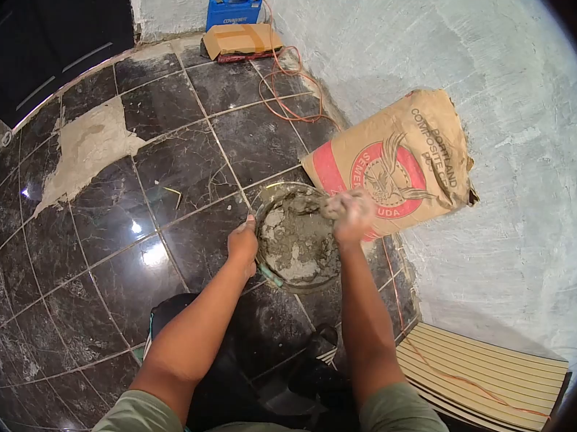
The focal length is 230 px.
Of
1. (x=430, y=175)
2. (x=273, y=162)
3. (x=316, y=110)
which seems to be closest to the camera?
(x=430, y=175)

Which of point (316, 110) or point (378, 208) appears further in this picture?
point (316, 110)

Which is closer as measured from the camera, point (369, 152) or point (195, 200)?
point (369, 152)

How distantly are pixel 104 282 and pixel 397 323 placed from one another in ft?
4.062

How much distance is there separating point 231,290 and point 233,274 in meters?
0.029

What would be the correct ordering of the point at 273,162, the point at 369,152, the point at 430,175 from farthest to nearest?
the point at 273,162 > the point at 369,152 > the point at 430,175

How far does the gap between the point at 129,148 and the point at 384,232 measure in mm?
932

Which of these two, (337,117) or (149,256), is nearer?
(149,256)

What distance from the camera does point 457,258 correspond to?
2.237 ft

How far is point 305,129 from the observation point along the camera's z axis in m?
0.871

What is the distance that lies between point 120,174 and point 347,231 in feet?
2.416

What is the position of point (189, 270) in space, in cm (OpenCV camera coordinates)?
(-31.1, 17.5, 64.7)

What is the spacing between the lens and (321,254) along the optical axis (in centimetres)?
63.5

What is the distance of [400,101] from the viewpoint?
51.6 centimetres

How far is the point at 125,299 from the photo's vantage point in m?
0.545

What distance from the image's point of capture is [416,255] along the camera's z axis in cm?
87.5

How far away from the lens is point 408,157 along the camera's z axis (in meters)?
0.502

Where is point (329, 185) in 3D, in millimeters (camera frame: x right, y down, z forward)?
(134, -97, 717)

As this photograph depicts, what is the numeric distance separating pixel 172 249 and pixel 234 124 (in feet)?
1.636

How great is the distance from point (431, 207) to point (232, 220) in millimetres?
618

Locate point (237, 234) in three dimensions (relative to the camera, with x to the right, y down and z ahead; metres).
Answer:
(-0.106, 0.039, 0.461)

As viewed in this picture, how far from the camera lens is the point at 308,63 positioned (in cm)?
89.5

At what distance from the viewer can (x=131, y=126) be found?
0.632 m
